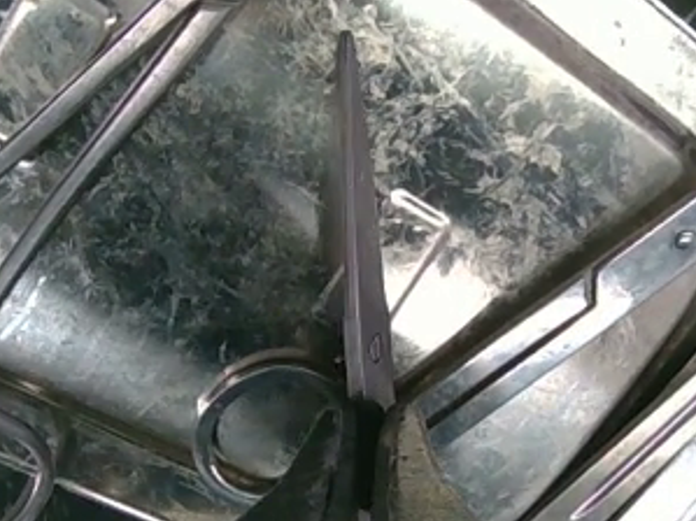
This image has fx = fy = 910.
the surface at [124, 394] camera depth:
15.0 cm.
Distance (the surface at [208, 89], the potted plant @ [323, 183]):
Not in the image.
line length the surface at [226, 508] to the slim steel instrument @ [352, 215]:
5.7 cm.
